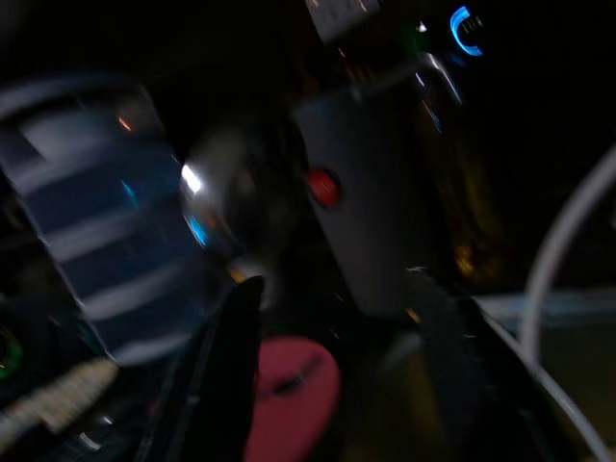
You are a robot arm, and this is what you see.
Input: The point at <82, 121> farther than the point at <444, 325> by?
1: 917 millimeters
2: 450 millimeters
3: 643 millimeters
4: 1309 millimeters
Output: 2: 450 millimeters
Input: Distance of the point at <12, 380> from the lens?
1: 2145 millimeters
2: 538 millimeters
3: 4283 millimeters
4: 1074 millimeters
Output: 2: 538 millimeters
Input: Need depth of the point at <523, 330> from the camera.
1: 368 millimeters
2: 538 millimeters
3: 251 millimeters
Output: 3: 251 millimeters
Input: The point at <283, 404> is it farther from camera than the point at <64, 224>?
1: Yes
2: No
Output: 2: No
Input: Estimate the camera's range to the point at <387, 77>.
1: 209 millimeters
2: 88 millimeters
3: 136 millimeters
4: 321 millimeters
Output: 4: 321 millimeters
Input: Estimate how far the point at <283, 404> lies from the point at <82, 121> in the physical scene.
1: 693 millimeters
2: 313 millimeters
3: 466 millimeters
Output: 3: 466 millimeters
